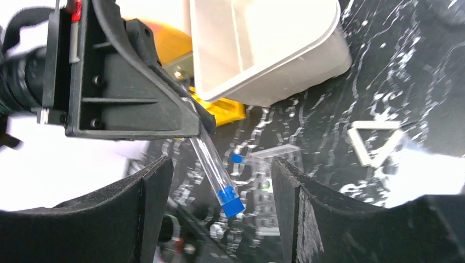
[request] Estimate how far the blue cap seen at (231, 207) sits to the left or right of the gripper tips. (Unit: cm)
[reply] Right 0.7 cm.
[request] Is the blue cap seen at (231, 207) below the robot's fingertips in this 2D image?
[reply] Yes.
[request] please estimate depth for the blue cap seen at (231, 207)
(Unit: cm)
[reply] 14.1 cm.
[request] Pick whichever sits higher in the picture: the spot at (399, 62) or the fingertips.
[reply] The spot at (399, 62).
